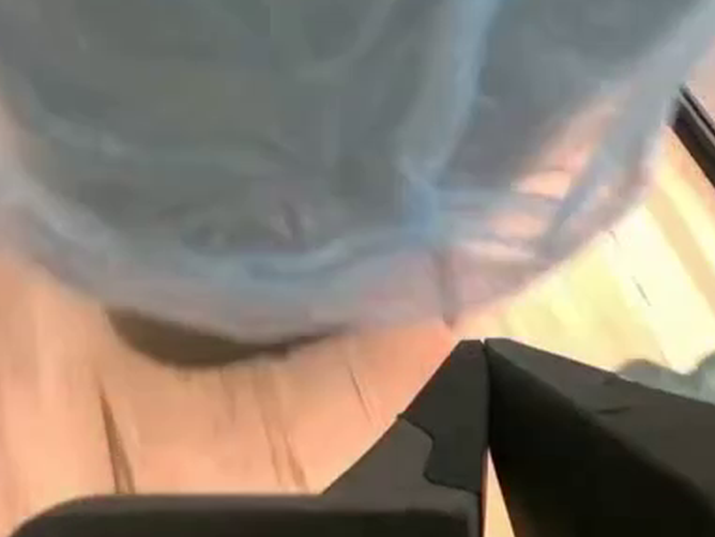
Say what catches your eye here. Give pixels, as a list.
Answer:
- bin [327, 122]

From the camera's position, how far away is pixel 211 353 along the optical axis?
27.9 centimetres

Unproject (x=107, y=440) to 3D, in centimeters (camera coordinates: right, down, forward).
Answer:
(-9.7, 6.7, 25.0)

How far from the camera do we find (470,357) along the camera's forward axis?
0.095 metres

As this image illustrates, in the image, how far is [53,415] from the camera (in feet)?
0.822

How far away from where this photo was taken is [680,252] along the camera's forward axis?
39.5 cm

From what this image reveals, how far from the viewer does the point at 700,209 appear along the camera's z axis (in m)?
0.424

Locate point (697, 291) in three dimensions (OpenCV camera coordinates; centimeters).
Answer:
(22.5, 1.6, 37.9)

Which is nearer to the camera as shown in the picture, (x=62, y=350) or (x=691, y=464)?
(x=691, y=464)

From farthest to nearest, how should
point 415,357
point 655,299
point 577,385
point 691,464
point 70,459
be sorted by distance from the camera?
1. point 655,299
2. point 415,357
3. point 70,459
4. point 577,385
5. point 691,464

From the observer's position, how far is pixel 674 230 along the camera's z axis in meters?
0.405

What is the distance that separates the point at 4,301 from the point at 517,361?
0.825 ft

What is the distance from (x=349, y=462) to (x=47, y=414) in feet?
0.397

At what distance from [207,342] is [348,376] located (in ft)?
0.214

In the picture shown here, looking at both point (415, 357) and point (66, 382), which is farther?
point (415, 357)

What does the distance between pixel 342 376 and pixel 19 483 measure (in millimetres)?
130

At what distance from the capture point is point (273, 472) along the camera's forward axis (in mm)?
257

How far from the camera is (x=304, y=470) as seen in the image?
0.260m
